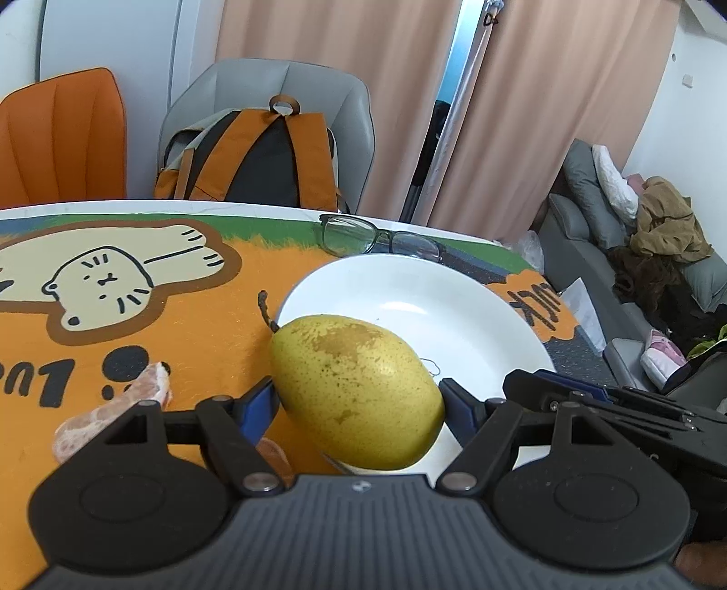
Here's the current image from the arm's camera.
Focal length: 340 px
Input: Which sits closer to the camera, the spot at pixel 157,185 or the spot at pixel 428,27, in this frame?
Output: The spot at pixel 157,185
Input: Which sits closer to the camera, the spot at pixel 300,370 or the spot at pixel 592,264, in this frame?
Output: The spot at pixel 300,370
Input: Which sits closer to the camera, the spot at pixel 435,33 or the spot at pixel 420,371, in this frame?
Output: The spot at pixel 420,371
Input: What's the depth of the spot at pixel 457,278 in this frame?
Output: ~11.2 in
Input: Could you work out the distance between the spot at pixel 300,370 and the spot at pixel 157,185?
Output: ~24.1 in
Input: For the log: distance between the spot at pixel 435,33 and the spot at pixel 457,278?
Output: ~53.5 in
